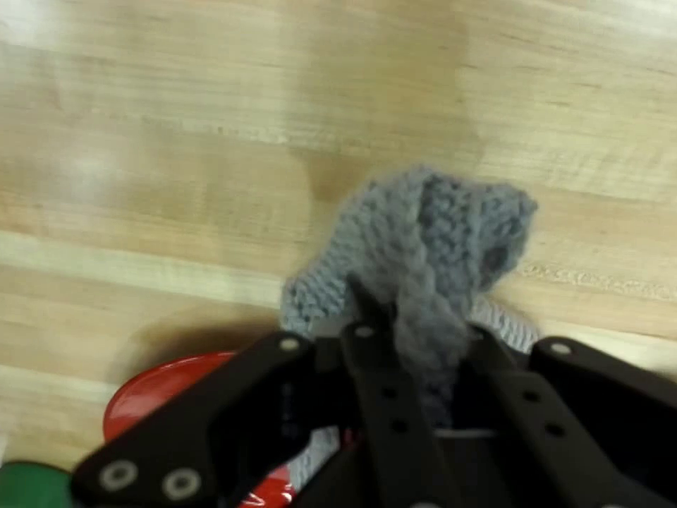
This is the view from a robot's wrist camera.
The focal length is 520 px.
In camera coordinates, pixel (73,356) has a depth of 340 millimetres.
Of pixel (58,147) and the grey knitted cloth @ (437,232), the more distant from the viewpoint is pixel (58,147).
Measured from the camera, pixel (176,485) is 81 millimetres away.
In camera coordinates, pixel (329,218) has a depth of 249 millimetres.
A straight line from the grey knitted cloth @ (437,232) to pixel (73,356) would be 300 millimetres long.
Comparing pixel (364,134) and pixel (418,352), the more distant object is pixel (364,134).
